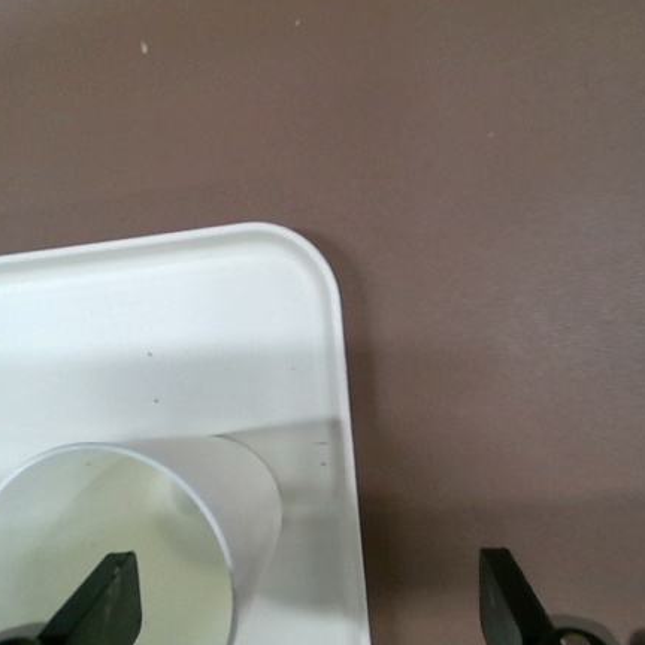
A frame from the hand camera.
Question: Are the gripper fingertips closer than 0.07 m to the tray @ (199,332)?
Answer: no

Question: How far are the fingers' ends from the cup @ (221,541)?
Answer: roughly 28 mm

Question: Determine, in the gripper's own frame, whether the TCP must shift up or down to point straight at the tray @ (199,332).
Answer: up

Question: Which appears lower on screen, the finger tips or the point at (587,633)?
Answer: the point at (587,633)

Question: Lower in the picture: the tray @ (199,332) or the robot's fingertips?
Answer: the robot's fingertips

